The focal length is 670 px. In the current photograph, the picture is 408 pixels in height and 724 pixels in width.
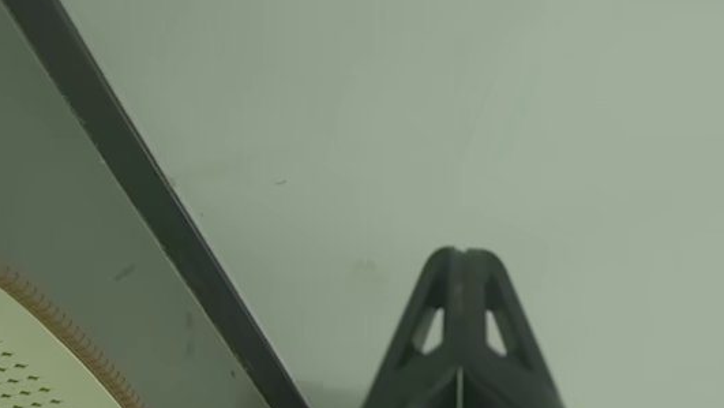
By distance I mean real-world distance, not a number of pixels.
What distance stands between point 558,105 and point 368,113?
17.7 cm

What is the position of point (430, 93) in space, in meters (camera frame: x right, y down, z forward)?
(0.066, -0.101, 0.603)

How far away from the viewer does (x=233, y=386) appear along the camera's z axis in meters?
0.850

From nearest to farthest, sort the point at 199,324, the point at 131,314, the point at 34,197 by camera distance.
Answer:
the point at 34,197 → the point at 131,314 → the point at 199,324

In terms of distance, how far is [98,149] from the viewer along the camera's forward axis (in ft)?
2.383

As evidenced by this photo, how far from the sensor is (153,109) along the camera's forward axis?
692 millimetres

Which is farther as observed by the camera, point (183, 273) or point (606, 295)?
point (183, 273)

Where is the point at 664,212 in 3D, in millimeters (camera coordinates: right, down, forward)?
(296, 7, 599)

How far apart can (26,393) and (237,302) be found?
0.328 m

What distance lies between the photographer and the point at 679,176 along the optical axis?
578 millimetres

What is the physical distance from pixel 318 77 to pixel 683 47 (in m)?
0.323

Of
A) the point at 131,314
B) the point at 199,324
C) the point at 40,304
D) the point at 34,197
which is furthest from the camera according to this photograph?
the point at 199,324

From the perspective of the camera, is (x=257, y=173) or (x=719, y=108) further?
(x=257, y=173)

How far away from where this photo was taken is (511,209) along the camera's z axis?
25.31 inches

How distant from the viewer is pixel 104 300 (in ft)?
2.298

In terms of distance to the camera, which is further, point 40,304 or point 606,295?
point 606,295

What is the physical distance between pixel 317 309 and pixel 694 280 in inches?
16.79

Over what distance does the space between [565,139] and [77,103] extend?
1.592 ft

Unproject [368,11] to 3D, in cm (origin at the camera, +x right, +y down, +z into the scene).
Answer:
(1.0, -16.5, 57.8)

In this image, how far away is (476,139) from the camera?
0.614 meters

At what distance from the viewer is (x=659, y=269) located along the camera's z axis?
0.634 m

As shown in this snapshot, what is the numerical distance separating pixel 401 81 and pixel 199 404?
0.456m

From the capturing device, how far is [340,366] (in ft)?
2.720
